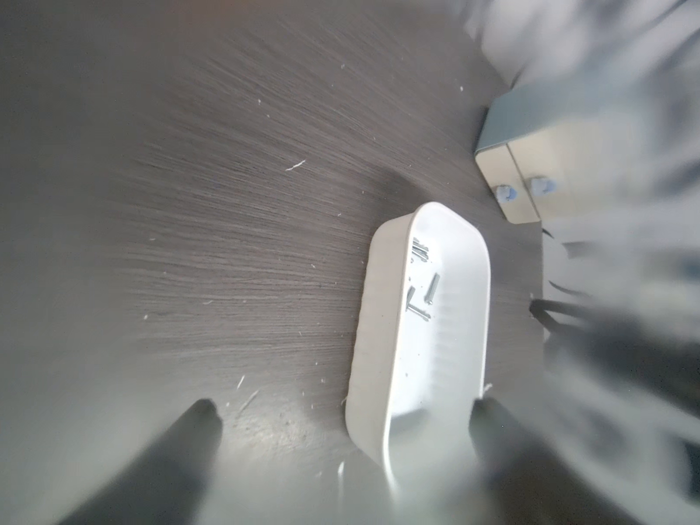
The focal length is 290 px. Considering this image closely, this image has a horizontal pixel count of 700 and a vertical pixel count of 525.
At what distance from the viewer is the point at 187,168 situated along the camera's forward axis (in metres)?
0.198

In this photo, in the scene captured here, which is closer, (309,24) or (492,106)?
(309,24)

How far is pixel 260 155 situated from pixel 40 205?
0.138m

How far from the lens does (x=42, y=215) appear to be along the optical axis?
150 millimetres

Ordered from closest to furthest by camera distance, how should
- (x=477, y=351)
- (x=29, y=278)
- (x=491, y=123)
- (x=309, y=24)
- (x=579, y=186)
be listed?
(x=29, y=278) → (x=309, y=24) → (x=477, y=351) → (x=579, y=186) → (x=491, y=123)

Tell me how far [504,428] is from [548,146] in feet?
1.445

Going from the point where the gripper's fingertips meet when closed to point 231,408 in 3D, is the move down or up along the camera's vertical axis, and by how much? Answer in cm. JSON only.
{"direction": "down", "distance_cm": 5.2}

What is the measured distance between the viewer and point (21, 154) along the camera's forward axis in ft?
0.475

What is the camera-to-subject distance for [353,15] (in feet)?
1.025

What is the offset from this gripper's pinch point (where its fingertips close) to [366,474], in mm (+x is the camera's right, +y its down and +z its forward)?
(21, 153, 207)

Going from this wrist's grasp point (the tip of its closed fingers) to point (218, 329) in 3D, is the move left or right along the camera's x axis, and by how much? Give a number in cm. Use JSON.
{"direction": "left", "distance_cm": 9.1}

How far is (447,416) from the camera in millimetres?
350

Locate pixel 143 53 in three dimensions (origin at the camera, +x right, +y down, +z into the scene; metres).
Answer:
(-0.135, -0.128, 0.182)

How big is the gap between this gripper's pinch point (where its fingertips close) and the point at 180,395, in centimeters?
15.0

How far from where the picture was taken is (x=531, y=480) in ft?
0.227

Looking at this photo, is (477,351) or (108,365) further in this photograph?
(477,351)

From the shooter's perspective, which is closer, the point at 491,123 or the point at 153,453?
the point at 153,453

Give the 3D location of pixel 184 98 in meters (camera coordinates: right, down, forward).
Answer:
(-0.117, -0.108, 0.198)

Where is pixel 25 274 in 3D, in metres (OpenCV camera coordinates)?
(-0.170, 0.006, 0.145)

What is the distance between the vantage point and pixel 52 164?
0.152 m

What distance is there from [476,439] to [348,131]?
10.86 inches

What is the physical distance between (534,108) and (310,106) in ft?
1.172

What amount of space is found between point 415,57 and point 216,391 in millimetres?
424

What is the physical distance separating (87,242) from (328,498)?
273mm

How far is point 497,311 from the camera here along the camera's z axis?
1.700ft

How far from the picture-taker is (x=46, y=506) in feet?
0.487

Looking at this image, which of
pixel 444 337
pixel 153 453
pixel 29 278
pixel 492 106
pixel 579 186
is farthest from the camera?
pixel 492 106
